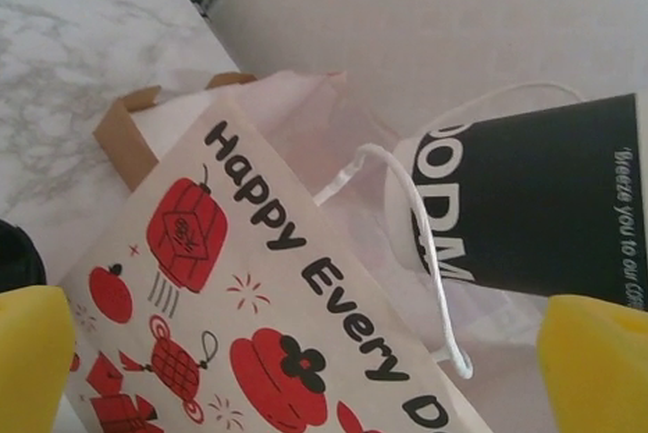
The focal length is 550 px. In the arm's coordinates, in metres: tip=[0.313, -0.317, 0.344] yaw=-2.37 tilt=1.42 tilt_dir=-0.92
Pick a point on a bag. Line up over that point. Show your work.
Bag: pixel (274, 332)
Spot straight below the gripper: below the picture
Offset right in the picture ≈ 0.078 m
Offset up in the picture ≈ 0.087 m
Picture right, in the arm's axes = (cos(yaw), sin(yaw)) = (cos(-2.37), sin(-2.37)) = (-0.717, -0.697)
Picture up, in the arm's axes = (-sin(yaw), cos(yaw)) = (0.697, -0.717)
Move = offset right · picture right + offset up · picture up = 0.078 · (-0.717, -0.697) + 0.087 · (0.697, -0.717) = (0.005, -0.117) m
Goal = tip + move = (0.313, -0.317) + (0.005, -0.117) = (0.318, -0.434) m
Distance to move = √(0.005² + (-0.117)²) = 0.117 m
Lined up to begin with (within 0.02 m)? 0.117 ≥ 0.02, so no
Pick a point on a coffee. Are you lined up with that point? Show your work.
Coffee: pixel (552, 199)
Spot straight below the gripper: below the picture
Offset right in the picture ≈ 0.095 m
Offset up in the picture ≈ 0.076 m
Picture right, in the arm's axes = (cos(yaw), sin(yaw)) = (cos(-2.37), sin(-2.37)) = (-0.717, -0.697)
Picture up, in the arm's axes = (-sin(yaw), cos(yaw)) = (0.697, -0.717)
Move = offset right · picture right + offset up · picture up = 0.095 · (-0.717, -0.697) + 0.076 · (0.697, -0.717) = (-0.015, -0.121) m
Goal = tip + move = (0.313, -0.317) + (-0.015, -0.121) = (0.298, -0.438) m
Distance to move = √((-0.015)² + (-0.121)²) = 0.122 m
Lined up (within 0.02 m)? 0.122 ≥ 0.02, so no
